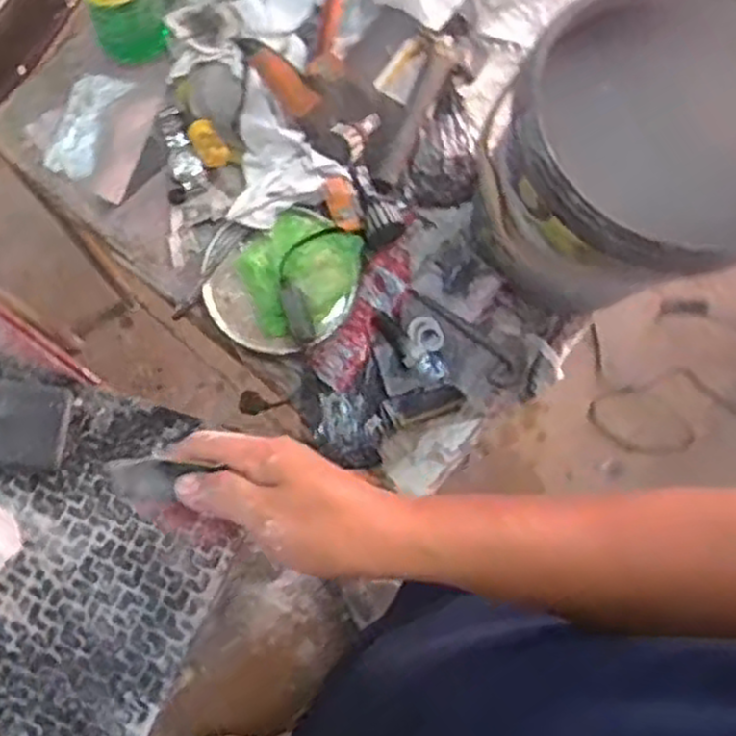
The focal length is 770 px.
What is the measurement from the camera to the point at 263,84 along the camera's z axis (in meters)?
0.725

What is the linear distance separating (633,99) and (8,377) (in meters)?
0.531

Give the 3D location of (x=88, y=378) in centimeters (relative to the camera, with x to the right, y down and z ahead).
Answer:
(-20.9, 0.8, 55.9)

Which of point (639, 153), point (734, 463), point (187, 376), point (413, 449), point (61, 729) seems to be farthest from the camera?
point (734, 463)

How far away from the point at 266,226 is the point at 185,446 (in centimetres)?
35.1

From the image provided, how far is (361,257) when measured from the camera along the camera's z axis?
0.756m

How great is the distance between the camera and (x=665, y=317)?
4.825 feet

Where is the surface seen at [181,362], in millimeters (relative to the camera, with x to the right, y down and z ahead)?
(-352, -11, 1426)

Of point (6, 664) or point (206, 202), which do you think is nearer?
point (6, 664)

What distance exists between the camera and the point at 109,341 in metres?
1.486

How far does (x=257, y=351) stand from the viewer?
742 mm

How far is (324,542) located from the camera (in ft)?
1.379

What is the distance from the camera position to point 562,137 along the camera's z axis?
2.229 feet

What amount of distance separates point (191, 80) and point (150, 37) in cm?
6.9

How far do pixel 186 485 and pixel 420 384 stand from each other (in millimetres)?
362

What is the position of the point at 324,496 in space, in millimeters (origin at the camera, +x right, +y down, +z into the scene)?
(-24, 68, 422)

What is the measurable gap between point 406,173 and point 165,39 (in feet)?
0.984

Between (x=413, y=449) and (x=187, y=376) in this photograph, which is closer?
(x=413, y=449)

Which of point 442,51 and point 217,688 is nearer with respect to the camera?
point 442,51

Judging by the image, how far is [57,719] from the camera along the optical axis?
0.514m

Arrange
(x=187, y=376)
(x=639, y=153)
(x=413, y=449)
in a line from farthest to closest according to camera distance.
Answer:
(x=187, y=376) > (x=413, y=449) > (x=639, y=153)

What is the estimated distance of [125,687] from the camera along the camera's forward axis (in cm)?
52.3

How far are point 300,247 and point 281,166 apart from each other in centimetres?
8.6
